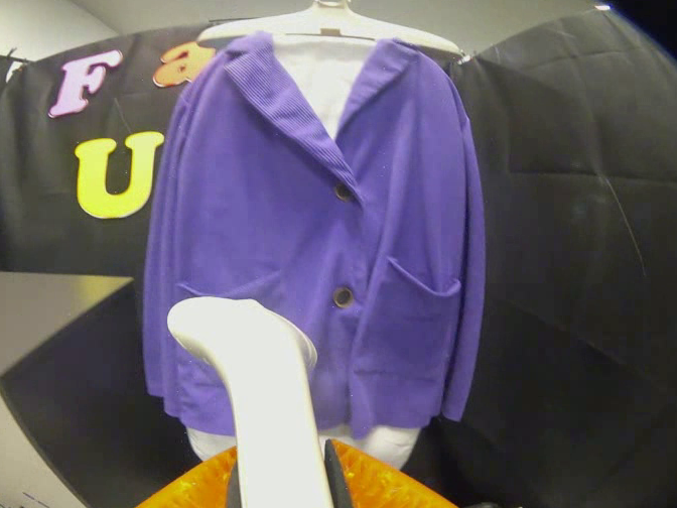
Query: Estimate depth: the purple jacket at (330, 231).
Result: approximately 33.5 cm
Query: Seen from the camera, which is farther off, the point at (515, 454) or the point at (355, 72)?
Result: the point at (515, 454)
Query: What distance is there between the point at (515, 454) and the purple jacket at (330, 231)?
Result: approximately 71.3 cm
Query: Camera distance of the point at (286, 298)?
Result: approximately 34.2 cm
